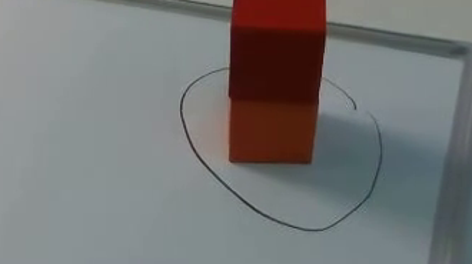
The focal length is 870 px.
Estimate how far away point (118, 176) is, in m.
0.511
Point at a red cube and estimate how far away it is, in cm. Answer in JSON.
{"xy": [279, 4], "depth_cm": 44.4}
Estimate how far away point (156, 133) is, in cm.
53.4
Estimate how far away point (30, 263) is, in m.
0.472
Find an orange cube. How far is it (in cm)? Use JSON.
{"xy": [269, 132], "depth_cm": 48.9}
